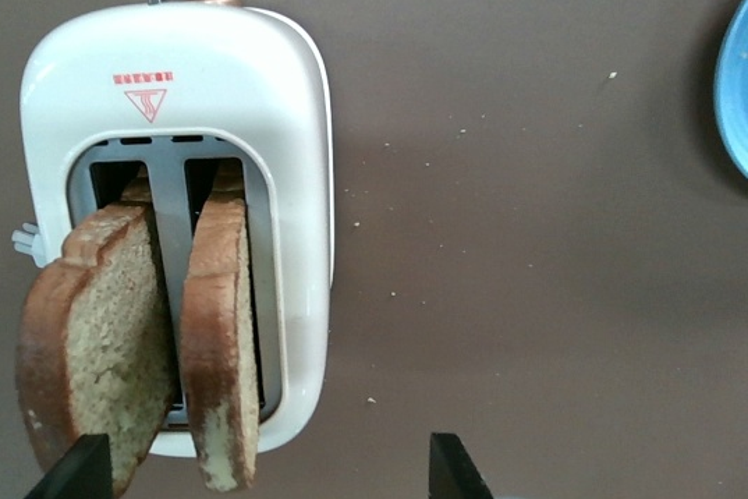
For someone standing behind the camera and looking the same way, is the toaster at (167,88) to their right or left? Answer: left
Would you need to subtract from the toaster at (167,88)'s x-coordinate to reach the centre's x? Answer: no
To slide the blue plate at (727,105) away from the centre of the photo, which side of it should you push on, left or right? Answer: left
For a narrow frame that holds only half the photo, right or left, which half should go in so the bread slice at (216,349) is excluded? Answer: right
